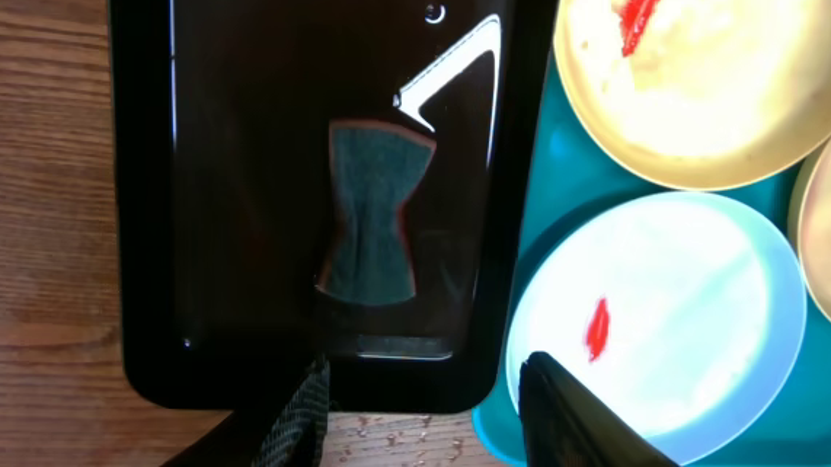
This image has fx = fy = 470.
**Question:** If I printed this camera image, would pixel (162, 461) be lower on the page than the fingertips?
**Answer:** yes

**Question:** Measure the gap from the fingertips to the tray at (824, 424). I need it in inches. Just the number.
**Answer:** 15.4

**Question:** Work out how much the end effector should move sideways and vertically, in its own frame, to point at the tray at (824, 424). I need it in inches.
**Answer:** 11.2 to the right, then 8.5 down

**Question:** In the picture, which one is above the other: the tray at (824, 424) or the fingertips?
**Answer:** the fingertips

